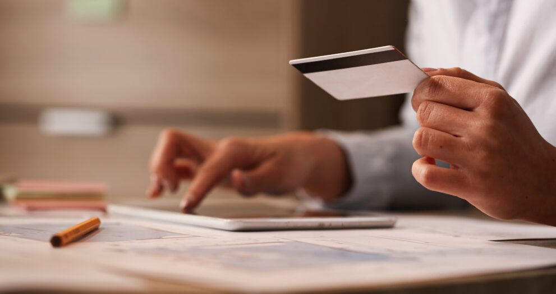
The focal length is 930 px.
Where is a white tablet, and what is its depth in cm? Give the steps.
Location: (262, 217)
Endpoints: (110, 213), (395, 222)
Apparent size = sqrt((395 - 110)^2 + (222 - 213)^2) = 285 px
Real size ≈ 21.7 cm
Depth = focal length * real size / apparent size = 930 * 21.7 / 285 = 70.8 cm
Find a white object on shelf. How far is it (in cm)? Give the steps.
Location: (76, 122)
Endpoints: (38, 120), (113, 123)
Apparent size = sqrt((113 - 38)^2 + (123 - 120)^2) = 75 px
Real size ≈ 11.1 cm
Depth = focal length * real size / apparent size = 930 * 11.1 / 75 = 137.6 cm
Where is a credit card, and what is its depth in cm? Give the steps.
Location: (362, 73)
Endpoints: (289, 63), (427, 75)
Apparent size = sqrt((427 - 289)^2 + (75 - 63)^2) = 139 px
Real size ≈ 9.2 cm
Depth = focal length * real size / apparent size = 930 * 9.2 / 139 = 61.6 cm
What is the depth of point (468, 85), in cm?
60.8
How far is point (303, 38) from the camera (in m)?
1.480
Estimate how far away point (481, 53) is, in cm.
78.5
